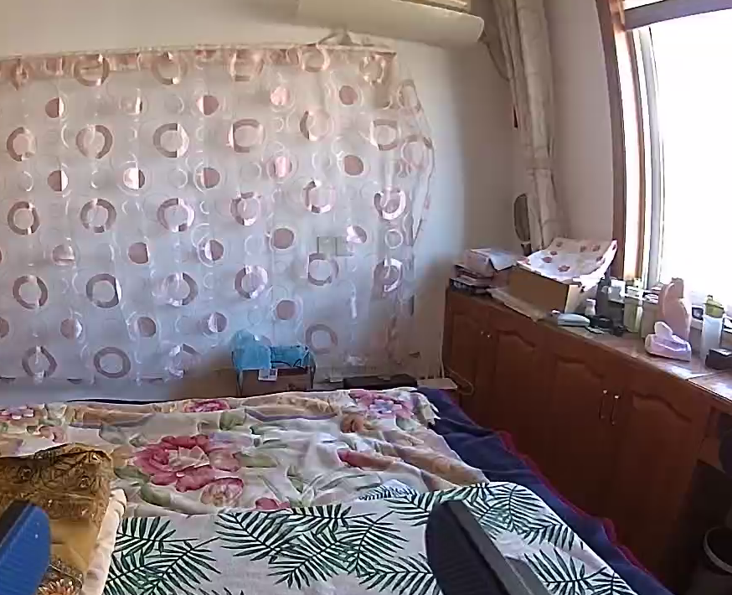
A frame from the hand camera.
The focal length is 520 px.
Q1. From this vantage point, how far off is the spot at pixel [528, 23]? I need it in centimeters. Just the number.
A1. 202

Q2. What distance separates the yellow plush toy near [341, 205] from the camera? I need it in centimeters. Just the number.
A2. yellow plush toy not found

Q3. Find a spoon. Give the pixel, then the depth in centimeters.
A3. not visible

Q4. Checking: how far is the floral blanket near [250, 454] from my camera right now? I need it in centimeters. Just the number.
A4. 119

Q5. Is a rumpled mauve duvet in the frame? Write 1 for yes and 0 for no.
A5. 0

